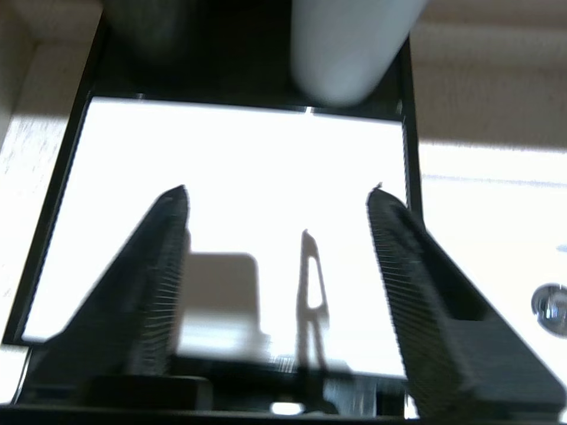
**Say whether point x=537, y=212 sits closer to the lens than point x=325, y=189 does. Reply YES or NO.**
NO.

**Say whether point x=430, y=71 sits closer to the lens than point x=393, y=126 does. Reply YES or NO.**
NO.

**Measure point x=281, y=133 to point x=389, y=168, straight line. A rough figure will do. Spell it out.**
Eight centimetres.

